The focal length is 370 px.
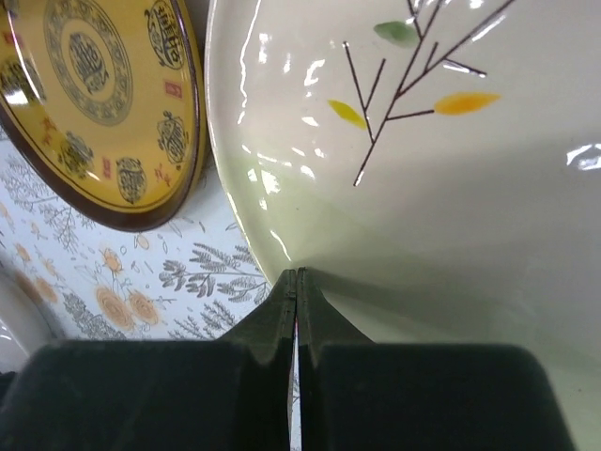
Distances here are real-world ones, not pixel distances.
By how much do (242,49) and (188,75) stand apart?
0.030 m

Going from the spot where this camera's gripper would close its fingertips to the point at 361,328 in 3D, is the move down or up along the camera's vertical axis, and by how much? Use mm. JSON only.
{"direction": "down", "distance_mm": 22}

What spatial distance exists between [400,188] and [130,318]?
234mm

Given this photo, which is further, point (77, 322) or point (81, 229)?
point (77, 322)

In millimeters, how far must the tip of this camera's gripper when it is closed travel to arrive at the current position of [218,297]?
72

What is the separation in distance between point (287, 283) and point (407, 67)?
0.074 metres

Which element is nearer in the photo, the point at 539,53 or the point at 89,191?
the point at 539,53

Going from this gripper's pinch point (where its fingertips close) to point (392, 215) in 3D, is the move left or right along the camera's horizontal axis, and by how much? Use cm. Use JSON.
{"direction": "right", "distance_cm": 3.2}

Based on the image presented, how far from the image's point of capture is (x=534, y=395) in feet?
0.101

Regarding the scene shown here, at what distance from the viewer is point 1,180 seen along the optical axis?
27.3cm

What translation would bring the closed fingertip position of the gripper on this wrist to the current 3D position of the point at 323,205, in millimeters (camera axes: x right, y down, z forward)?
(10, -28, -16)

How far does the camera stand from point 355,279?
142 mm

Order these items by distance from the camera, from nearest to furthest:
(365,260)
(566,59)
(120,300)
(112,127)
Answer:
(566,59) < (365,260) < (112,127) < (120,300)

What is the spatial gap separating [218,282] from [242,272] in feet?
0.072

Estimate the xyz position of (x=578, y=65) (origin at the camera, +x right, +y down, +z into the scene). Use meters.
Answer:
(0.065, -0.038, 0.085)

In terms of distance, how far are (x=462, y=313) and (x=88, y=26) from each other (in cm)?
18.6

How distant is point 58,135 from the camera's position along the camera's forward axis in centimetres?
19.8

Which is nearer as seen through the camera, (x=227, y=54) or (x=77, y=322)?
(x=227, y=54)

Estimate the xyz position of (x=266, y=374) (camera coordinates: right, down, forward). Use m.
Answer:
(-0.004, 0.017, 0.044)

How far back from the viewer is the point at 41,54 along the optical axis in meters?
0.176

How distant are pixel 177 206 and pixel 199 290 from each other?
0.201ft

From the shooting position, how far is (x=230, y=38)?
0.381 ft

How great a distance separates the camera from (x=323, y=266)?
0.478ft

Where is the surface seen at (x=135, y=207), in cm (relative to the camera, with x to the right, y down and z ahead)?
(-8.4, -1.1, 18.8)

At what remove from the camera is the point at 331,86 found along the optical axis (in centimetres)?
11.3

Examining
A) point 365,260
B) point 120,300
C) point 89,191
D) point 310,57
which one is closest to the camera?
point 310,57

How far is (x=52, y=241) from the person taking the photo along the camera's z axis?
10.98 inches
